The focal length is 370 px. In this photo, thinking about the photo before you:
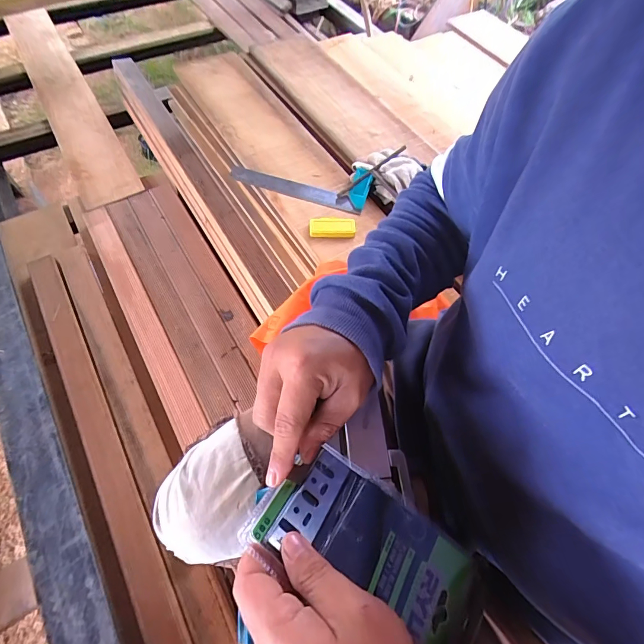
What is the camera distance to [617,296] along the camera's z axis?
0.195 metres

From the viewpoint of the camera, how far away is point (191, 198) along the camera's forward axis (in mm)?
1147

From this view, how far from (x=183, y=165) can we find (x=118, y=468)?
85.2cm

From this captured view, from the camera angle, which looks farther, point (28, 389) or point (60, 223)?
point (60, 223)

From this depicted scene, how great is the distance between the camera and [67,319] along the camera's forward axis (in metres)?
1.003

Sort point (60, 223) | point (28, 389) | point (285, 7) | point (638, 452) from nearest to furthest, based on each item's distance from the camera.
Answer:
point (638, 452), point (28, 389), point (60, 223), point (285, 7)

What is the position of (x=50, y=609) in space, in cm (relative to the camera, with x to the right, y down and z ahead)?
(-46.5, 49.3, 64.0)

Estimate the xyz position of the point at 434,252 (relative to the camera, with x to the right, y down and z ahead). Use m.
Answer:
(0.109, -0.067, 0.362)

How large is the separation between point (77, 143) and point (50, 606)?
152.9 centimetres

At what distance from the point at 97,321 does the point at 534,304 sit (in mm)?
1050

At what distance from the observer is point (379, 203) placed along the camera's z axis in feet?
2.610

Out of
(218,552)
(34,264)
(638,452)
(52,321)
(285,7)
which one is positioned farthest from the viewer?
(285,7)

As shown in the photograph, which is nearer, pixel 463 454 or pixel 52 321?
pixel 463 454

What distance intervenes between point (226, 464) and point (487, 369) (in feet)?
0.834

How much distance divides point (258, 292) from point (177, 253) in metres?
0.348

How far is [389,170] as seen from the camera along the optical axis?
78.2 centimetres

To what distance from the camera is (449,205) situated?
13.99 inches

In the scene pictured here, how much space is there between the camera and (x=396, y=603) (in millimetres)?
253

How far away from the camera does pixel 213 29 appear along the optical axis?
2.103 meters

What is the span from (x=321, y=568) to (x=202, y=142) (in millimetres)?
1076

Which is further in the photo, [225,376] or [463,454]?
[225,376]

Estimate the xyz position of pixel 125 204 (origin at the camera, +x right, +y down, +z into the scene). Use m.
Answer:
(-0.634, -0.377, 1.203)

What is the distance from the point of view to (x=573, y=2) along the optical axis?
0.203 m
